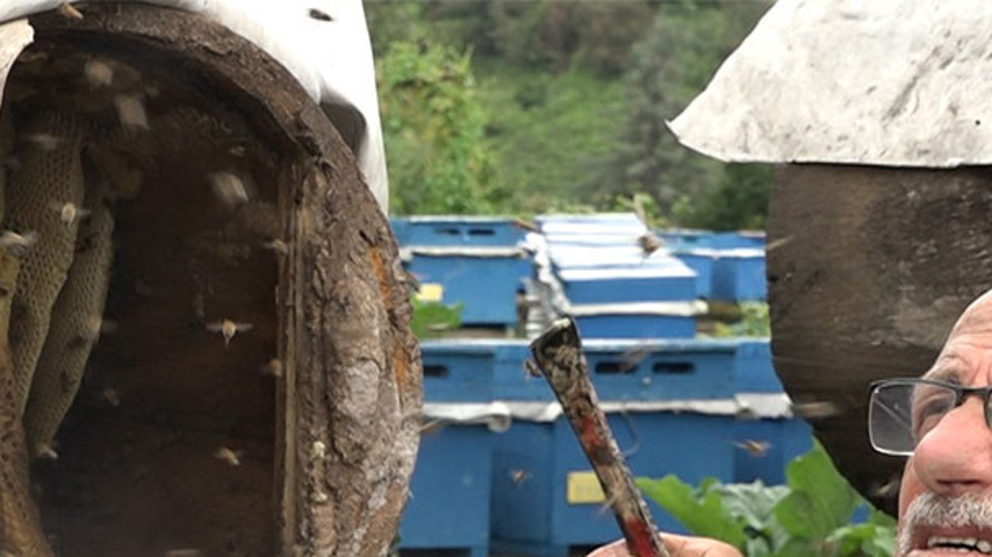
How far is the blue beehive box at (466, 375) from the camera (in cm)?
682.4
